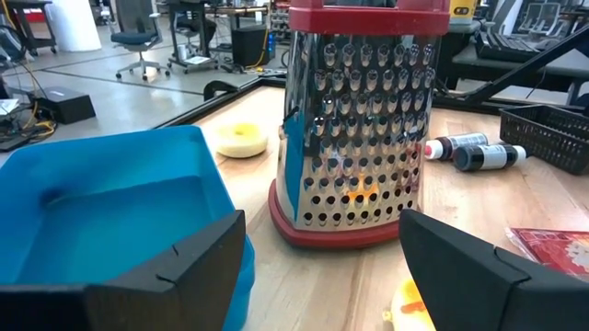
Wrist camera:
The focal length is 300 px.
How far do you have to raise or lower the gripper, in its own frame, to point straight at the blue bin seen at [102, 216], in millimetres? down 100
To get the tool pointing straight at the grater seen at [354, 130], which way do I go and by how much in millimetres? right 35; up 4
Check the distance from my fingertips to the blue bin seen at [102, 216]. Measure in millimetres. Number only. 301
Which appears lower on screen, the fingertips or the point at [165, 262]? the point at [165, 262]
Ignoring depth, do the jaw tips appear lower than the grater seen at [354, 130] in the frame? yes
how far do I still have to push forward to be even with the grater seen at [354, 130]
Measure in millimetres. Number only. 134
